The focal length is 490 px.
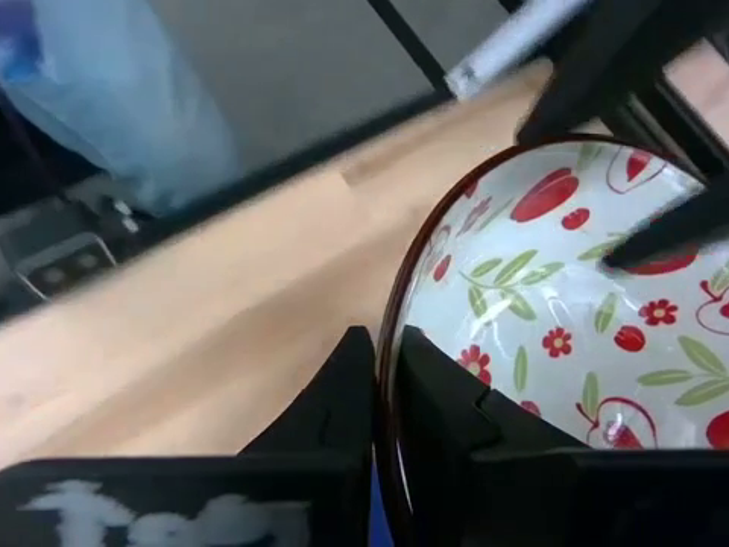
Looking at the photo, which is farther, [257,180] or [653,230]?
[257,180]

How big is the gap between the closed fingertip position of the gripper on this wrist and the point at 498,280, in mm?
49

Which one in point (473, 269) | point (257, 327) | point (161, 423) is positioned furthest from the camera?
point (257, 327)

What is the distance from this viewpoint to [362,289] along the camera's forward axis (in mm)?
333

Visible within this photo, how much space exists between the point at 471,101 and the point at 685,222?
13.57 inches

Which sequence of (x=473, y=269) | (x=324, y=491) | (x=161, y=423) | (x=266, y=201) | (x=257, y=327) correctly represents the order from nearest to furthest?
(x=324, y=491), (x=473, y=269), (x=161, y=423), (x=257, y=327), (x=266, y=201)

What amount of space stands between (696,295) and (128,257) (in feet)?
0.95

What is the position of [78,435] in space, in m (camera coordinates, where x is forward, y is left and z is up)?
(0.264, 0.160, -0.090)

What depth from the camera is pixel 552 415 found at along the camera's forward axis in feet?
0.48

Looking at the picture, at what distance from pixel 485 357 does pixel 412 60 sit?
1542mm

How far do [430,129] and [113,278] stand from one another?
258mm

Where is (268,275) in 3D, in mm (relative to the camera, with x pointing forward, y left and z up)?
(321, 64, -1)

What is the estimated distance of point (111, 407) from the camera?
0.895 ft

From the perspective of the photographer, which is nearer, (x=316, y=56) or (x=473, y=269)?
(x=473, y=269)

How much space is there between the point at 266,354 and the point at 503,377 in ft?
0.63

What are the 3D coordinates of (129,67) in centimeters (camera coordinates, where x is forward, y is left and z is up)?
(55.9, 27.6, 24.2)

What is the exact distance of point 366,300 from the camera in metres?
0.33

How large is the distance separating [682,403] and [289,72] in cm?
144.3

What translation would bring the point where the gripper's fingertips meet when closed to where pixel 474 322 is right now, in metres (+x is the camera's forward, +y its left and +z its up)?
(0.029, -0.025, 0.005)

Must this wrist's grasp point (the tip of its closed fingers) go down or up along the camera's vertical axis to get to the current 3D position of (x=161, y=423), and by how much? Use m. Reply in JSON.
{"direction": "down", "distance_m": 0.068}

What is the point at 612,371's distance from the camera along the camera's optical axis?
152mm

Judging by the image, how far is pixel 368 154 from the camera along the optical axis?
14.62 inches

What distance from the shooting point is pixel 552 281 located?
14.8 cm

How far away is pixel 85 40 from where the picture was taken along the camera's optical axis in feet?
1.82

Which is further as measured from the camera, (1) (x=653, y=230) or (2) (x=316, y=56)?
(2) (x=316, y=56)

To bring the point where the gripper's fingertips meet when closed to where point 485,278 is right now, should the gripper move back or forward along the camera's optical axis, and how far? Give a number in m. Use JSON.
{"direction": "forward", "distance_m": 0.030}

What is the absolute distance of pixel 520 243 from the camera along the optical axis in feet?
0.47
